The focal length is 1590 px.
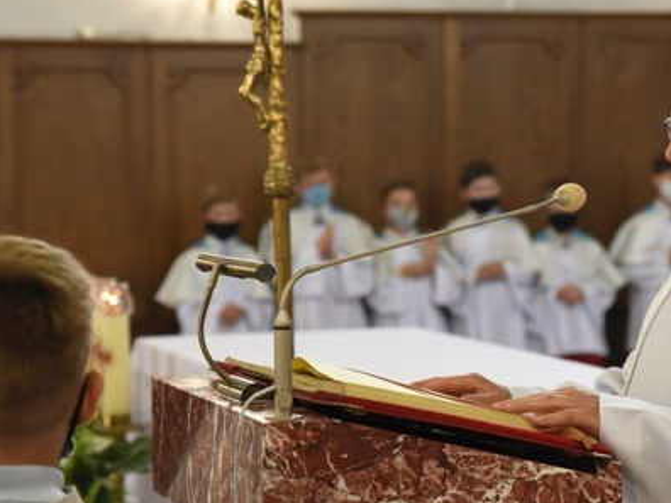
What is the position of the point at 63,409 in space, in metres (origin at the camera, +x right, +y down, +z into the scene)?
(-0.30, 0.18, 1.76)

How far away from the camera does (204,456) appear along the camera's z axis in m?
2.24

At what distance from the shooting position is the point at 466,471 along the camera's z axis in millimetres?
2071

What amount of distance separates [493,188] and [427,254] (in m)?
0.67

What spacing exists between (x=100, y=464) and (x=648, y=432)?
5.18 feet

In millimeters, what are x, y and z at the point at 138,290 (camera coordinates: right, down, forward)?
(-1401, 277, 11244)

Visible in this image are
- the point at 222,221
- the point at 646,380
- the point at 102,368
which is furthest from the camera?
the point at 222,221

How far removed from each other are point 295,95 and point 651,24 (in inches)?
108

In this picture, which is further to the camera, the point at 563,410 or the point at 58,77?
the point at 58,77

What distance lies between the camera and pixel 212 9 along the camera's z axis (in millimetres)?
11386

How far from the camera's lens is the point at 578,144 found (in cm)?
1199

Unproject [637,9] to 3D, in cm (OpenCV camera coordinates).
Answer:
(231, -185, 1219)

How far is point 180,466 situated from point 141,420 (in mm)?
3172

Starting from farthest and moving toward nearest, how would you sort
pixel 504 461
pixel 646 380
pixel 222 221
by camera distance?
pixel 222 221 > pixel 646 380 > pixel 504 461

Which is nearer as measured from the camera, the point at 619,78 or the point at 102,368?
the point at 102,368

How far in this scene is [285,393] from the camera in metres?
2.03

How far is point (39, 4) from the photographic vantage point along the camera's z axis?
1109 centimetres

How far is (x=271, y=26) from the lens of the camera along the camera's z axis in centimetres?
255

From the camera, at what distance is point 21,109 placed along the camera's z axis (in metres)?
11.0

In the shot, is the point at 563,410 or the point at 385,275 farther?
the point at 385,275

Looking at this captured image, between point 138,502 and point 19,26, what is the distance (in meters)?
7.16

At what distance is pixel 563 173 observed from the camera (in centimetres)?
1203

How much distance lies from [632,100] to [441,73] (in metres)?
1.50
